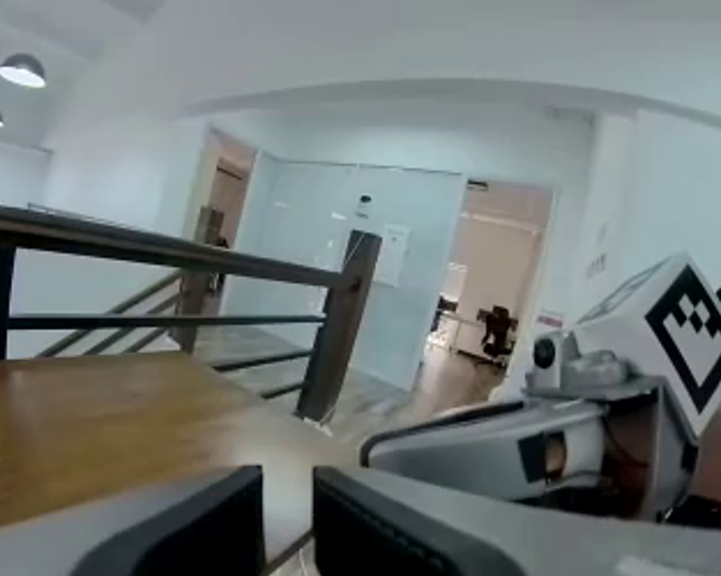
Input: distance camera point (450,74)
[meters]
Output: approximately 1.78 m
Input: Distance from camera to point (309,233): does it exceed 7.8 m? Reply YES or NO.
Output: NO
Input: What's the depth of point (130,70) in this frame? [meters]
Output: approximately 3.01 m
Input: distance from point (309,233) to point (130,70)? [meters]
Output: approximately 2.88 m
Input: Of point (445,429) and point (514,93), which sits deeper in the scene?
Output: point (514,93)
